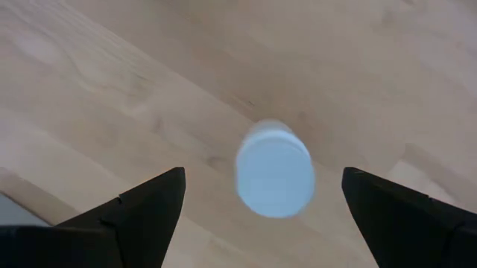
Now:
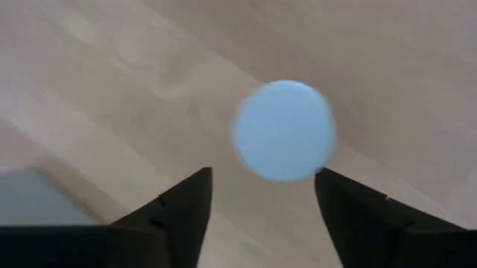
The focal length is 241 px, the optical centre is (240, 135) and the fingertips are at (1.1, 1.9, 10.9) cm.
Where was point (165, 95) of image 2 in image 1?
[132, 113]
